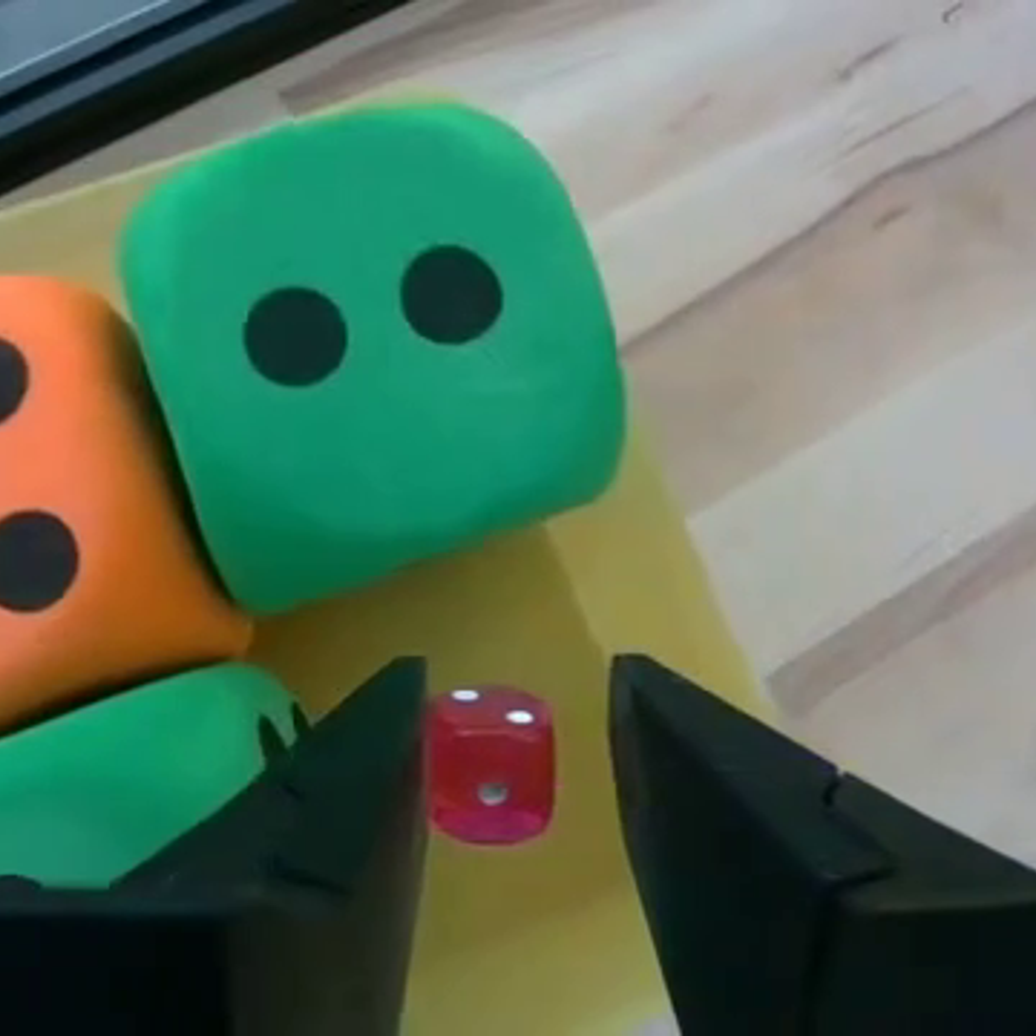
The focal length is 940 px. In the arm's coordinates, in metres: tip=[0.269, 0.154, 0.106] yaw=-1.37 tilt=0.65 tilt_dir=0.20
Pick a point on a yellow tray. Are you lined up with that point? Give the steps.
Yellow tray: pixel (666, 623)
Where the gripper would land if it went straight down: (526, 688)
Error right in the image ≈ 0.047 m
Error up in the image ≈ 0.033 m
Image right, in the arm's axes = (cos(yaw), sin(yaw)) = (cos(-1.37), sin(-1.37)) = (0.199, -0.980)
Image up, in the arm's axes = (-sin(yaw), cos(yaw)) = (0.980, 0.199)
Move = error right · image right + error up · image up = 0.047 · (0.199, -0.980) + 0.033 · (0.980, 0.199) = (0.042, -0.039) m
Goal = tip + move = (0.269, 0.154) + (0.042, -0.039) = (0.311, 0.115) m
Length of the move = √(0.042² + (-0.039)²) = 0.057 m
Lined up (within 0.02 m)? 0.057 ≥ 0.02, so no
